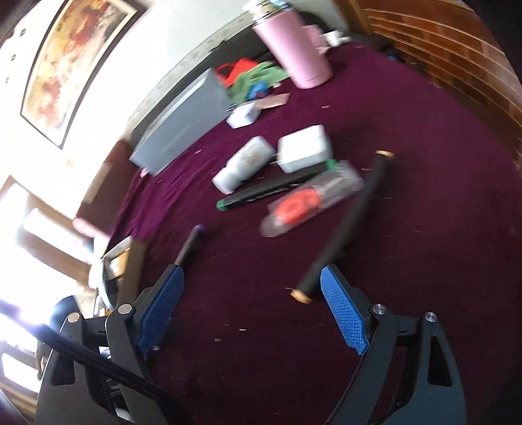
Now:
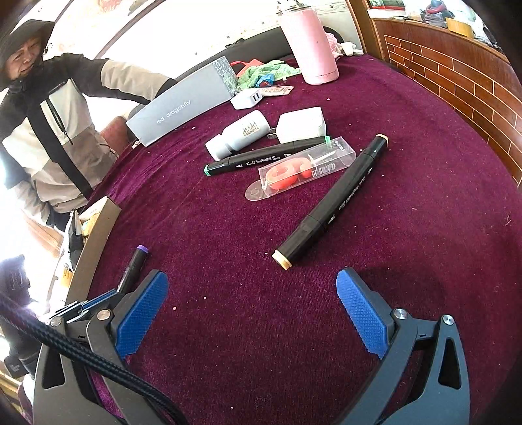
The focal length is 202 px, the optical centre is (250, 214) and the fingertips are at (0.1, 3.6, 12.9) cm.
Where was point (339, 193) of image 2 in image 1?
[348, 225]
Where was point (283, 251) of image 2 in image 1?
[303, 288]
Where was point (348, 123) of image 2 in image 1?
[349, 136]
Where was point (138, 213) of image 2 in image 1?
[165, 250]
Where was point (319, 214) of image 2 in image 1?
[332, 249]
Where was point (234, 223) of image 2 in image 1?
[255, 260]
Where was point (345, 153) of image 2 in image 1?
[349, 181]
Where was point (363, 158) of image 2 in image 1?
[369, 184]
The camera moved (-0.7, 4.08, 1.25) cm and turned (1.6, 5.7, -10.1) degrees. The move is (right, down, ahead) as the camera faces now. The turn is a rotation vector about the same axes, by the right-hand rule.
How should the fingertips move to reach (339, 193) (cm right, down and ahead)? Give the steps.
Match in image 1: (348, 225)
Lens distortion: too large to triangulate
Estimated depth: about 13.2 cm
Right of the camera: about 6.3 cm
Down from the camera: about -1.5 cm
From the fingertips = (right, down, depth) - fingertips = (6.3, -1.5, 13.2) - (0.1, 3.6, 12.9) = (6.2, -5.1, 0.3) cm
Would the fingertips close on that exact spot? no
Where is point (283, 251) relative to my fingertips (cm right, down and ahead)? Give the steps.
Match in image 1: (303, 288)
Lens distortion: too large to triangulate
Estimated depth: about 12.6 cm
Right of the camera = (x - centre x) * depth / focal length = (283 - 250) * 12.6 / 202 = 2.1 cm
Down from the camera = (y - centre y) * depth / focal length = (251 - 214) * 12.6 / 202 = 2.3 cm
From the fingertips = (right, down, depth) - fingertips = (2.1, 2.3, 12.6) - (0.1, 3.6, 12.9) = (2.0, -1.3, -0.3) cm
Would the fingertips close on that exact spot? maybe
